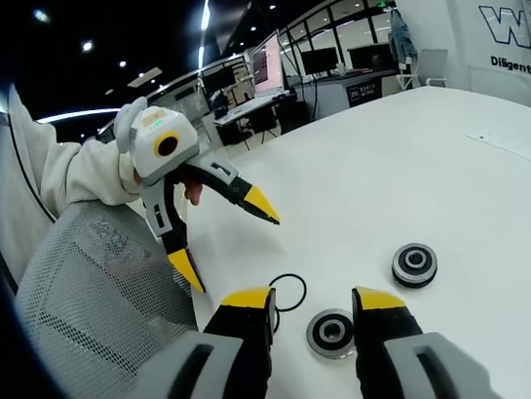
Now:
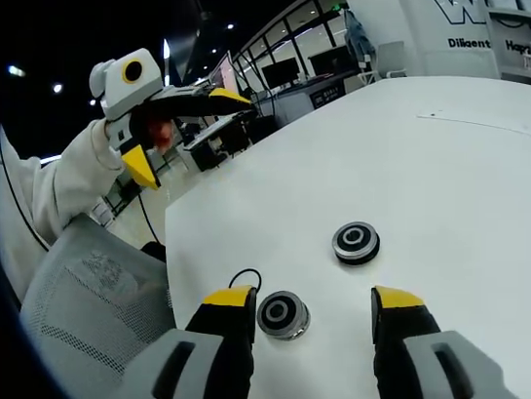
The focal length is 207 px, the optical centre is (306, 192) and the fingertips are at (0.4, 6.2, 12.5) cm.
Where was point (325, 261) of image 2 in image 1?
[380, 279]
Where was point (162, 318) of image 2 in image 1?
[170, 296]
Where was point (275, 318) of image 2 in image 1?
[329, 338]
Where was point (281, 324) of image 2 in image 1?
[335, 345]
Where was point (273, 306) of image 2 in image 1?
[328, 325]
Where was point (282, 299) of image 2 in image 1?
[339, 319]
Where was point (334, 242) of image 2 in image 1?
[395, 261]
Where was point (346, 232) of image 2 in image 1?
[408, 253]
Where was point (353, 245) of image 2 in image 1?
[415, 268]
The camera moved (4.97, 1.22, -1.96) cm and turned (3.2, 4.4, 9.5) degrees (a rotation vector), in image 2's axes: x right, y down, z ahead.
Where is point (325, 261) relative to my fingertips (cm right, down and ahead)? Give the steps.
Match in image 1: (380, 279)
Lens distortion: too large to triangulate
Depth ≈ 19.1 cm
Right of the camera ≈ 1.9 cm
Down from the camera ≈ 6.7 cm
From the fingertips = (right, down, depth) - fingertips = (1.9, 6.7, 19.1) - (0.4, 6.2, 12.5) = (1.5, 0.5, 6.6) cm
If I closed now, would that point be between the fingertips? no
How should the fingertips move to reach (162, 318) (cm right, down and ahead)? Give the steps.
Match in image 1: (170, 296)
Lens distortion: too large to triangulate
Depth ≈ 19.0 cm
Right of the camera ≈ -19.7 cm
Down from the camera ≈ 17.1 cm
From the fingertips = (right, down, depth) - fingertips = (-19.7, 17.1, 19.0) - (0.4, 6.2, 12.5) = (-20.1, 10.9, 6.5) cm
If I closed now, would that point be between the fingertips? no
